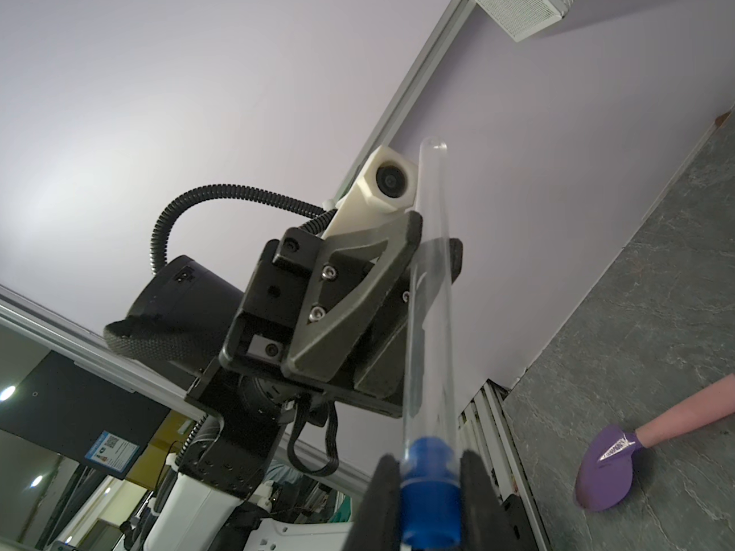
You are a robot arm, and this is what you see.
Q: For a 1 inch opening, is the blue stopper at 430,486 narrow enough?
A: Yes
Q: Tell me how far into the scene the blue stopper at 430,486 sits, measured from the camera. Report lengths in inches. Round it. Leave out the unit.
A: 3
